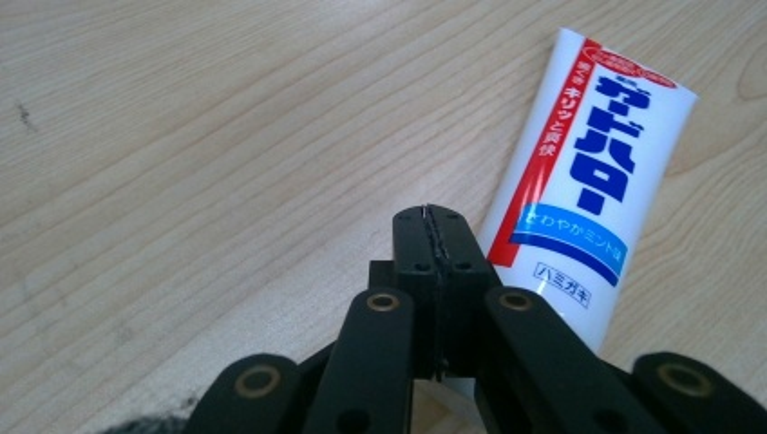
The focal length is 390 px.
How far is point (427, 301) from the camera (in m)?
0.08
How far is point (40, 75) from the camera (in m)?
0.16
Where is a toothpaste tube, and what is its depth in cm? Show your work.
Pixel: (579, 170)
Edge pixels: (512, 162), (645, 215)
Size in pixels = √((645 - 512)² + (215 - 162)²) = 143 px
Physical size ≈ 4.6 cm
Depth = focal length · physical size / size in pixels = 390 · 4.6 / 143 = 12.5 cm
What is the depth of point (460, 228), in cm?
9.5
